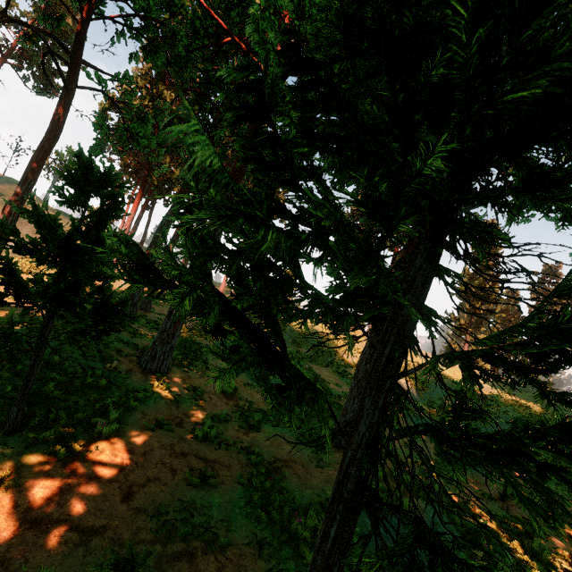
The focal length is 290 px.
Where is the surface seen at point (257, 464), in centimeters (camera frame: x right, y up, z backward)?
(-77, -485, -779)

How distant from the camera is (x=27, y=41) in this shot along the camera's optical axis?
12.0 metres

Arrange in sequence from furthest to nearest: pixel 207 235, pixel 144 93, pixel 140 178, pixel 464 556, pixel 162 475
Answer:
pixel 140 178
pixel 144 93
pixel 464 556
pixel 162 475
pixel 207 235

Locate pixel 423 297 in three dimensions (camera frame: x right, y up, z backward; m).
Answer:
(1.56, -0.13, -3.25)

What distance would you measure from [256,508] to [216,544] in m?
1.20

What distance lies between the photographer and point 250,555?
5414mm

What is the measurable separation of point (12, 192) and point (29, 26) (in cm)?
4638

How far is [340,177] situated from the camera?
3.32 metres

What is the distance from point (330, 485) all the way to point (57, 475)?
20.5 ft

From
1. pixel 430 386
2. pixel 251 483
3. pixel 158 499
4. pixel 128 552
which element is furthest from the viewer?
pixel 430 386

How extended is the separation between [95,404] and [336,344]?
24730 millimetres

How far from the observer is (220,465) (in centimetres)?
746

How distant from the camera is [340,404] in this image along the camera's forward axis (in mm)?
15805

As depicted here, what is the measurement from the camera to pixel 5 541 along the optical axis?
4.35m

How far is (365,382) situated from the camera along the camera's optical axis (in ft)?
11.0

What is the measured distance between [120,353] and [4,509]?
21.9ft

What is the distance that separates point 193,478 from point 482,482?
1406cm

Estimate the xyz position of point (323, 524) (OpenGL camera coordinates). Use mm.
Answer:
(414, -2656, -3189)

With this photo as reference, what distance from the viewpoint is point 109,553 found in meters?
4.63

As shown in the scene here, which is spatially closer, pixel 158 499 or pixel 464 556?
pixel 158 499

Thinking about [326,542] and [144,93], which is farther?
[144,93]

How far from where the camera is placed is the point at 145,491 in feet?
19.6

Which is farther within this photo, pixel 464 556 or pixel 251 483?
pixel 464 556
